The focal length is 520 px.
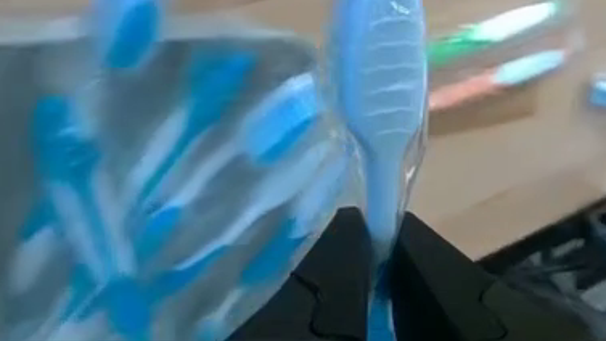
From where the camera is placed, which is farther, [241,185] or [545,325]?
[241,185]

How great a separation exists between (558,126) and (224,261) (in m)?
0.274

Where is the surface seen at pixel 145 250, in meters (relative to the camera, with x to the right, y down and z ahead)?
(-0.056, 0.028, 0.190)

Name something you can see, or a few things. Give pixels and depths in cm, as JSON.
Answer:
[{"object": "blue toothbrush", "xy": [380, 61], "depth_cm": 9.4}]

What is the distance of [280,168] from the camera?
185mm

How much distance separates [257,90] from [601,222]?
346 mm

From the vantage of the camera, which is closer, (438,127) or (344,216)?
(344,216)

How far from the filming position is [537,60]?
1.066 feet

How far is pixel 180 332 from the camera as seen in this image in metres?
0.227

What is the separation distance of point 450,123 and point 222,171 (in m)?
0.187

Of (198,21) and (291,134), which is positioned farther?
(198,21)

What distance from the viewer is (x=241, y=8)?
236mm

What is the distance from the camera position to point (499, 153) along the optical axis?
35.1cm

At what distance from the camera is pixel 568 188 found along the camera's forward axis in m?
0.403

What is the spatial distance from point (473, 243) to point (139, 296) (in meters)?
0.264

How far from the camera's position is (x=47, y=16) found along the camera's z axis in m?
0.207

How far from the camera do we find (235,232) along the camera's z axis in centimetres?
19.9

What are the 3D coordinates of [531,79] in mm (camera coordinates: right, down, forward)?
(149, -60, 332)
